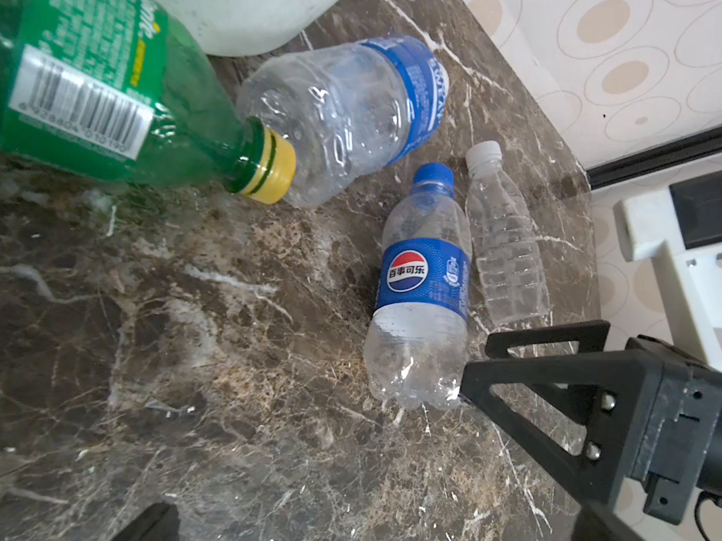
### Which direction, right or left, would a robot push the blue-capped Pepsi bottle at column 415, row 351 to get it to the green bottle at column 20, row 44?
Left

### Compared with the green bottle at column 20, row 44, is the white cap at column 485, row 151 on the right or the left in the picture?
Right

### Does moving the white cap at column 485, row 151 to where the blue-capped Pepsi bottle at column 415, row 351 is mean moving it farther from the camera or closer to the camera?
Closer

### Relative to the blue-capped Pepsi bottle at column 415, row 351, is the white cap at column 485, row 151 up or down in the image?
Up

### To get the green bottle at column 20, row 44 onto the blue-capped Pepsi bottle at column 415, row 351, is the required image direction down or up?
Down

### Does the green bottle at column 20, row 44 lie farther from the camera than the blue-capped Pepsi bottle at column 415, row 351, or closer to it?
Closer

